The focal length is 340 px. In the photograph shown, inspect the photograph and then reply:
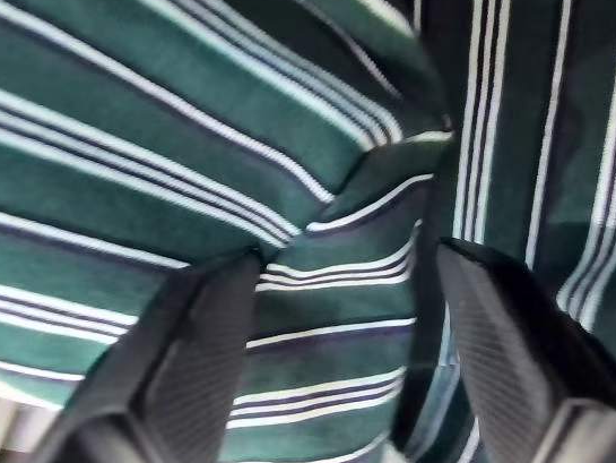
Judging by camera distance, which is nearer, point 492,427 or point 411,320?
point 492,427

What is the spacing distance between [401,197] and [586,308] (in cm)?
6.3

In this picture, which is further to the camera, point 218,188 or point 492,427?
point 218,188

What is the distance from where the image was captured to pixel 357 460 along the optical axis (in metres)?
0.116

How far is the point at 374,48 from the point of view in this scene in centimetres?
8.9

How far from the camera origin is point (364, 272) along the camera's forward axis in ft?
0.332

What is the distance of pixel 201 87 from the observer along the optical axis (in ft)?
0.273

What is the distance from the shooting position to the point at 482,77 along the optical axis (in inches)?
4.03

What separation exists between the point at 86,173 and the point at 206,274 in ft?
0.125

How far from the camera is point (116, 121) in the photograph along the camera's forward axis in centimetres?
8.1

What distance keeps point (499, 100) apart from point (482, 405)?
0.286 feet

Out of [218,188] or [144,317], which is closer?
[144,317]

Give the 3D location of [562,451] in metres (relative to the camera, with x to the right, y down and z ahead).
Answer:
(0.040, 0.035, 0.051)

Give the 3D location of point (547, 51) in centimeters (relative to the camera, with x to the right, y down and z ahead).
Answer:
(6.8, -5.1, 9.5)

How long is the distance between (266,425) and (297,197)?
0.236ft

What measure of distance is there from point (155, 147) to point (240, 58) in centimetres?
2.9

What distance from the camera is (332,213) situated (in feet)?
0.313

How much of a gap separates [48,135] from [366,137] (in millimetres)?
73

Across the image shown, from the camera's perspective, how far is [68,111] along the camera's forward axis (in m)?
0.079

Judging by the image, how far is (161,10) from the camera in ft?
0.253

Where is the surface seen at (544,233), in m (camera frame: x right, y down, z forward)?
(0.073, 0.001, 0.103)
